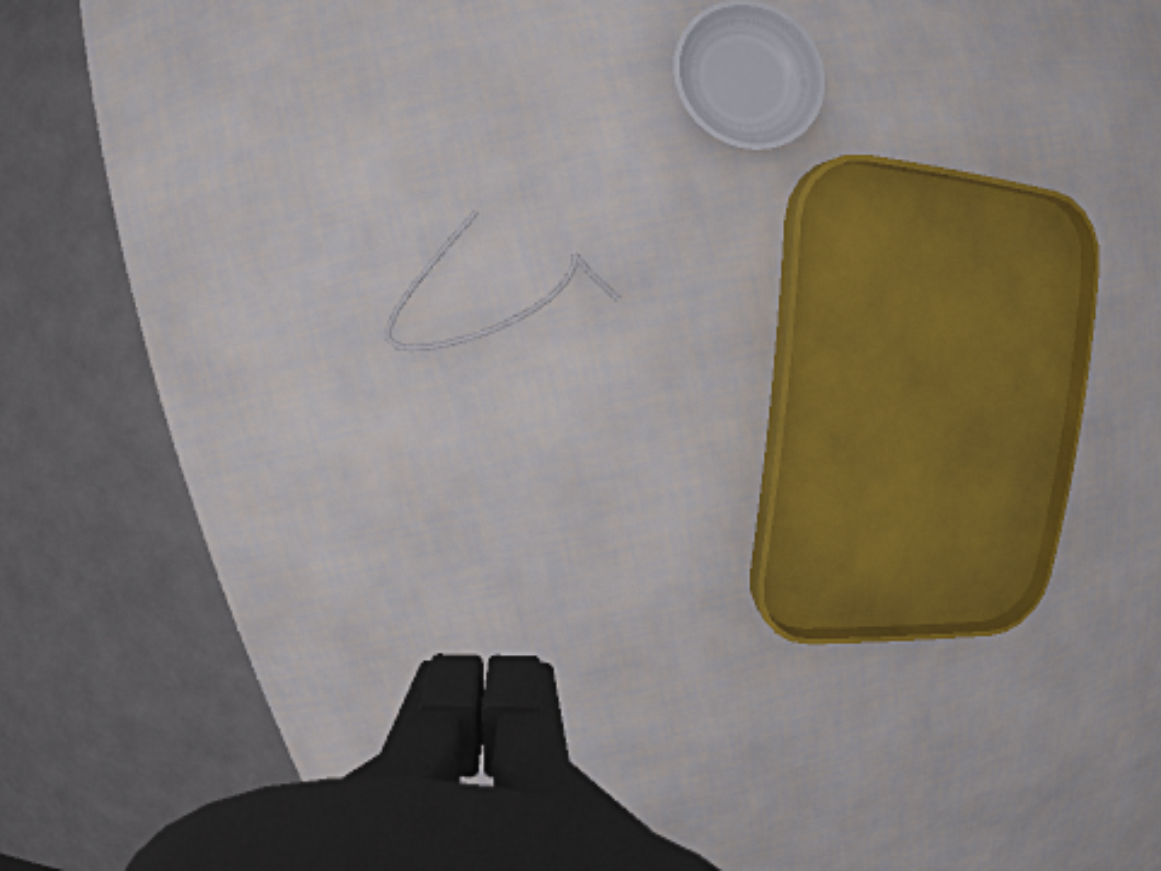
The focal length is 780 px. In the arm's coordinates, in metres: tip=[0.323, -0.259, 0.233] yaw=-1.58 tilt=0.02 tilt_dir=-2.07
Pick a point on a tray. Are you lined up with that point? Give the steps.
Tray: at (920, 402)
Where the gripper would land: (516, 391)
Offset right in the picture ≈ 0.236 m
Offset up in the picture ≈ -0.005 m
Picture right, in the arm's axes = (cos(yaw), sin(yaw)) = (cos(-1.58), sin(-1.58)) = (-0.009, -1.000)
Picture up, in the arm's axes = (-sin(yaw), cos(yaw)) = (1.000, -0.009)
Move = offset right · picture right + offset up · picture up = 0.236 · (-0.009, -1.000) + (-0.005) · (1.000, -0.009) = (-0.007, -0.236) m
Goal = tip + move = (0.323, -0.259) + (-0.007, -0.236) = (0.316, -0.495) m
Distance to move = √((-0.007)² + (-0.236)²) = 0.236 m
Lined up (within 0.02 m)? 0.236 ≥ 0.02, so no
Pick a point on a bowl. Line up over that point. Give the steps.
Bowl: at (748, 73)
Where the gripper would land: (516, 391)
Offset right in the picture ≈ 0.124 m
Offset up in the picture ≈ 0.176 m
Picture right, in the arm's axes = (cos(yaw), sin(yaw)) = (cos(-1.58), sin(-1.58)) = (-0.009, -1.000)
Picture up, in the arm's axes = (-sin(yaw), cos(yaw)) = (1.000, -0.009)
Move = offset right · picture right + offset up · picture up = 0.124 · (-0.009, -1.000) + 0.176 · (1.000, -0.009) = (0.175, -0.126) m
Goal = tip + move = (0.323, -0.259) + (0.175, -0.126) = (0.498, -0.385) m
Distance to move = √(0.175² + (-0.126)²) = 0.216 m
Lined up before the move (within 0.02 m)? 0.216 ≥ 0.02, so no
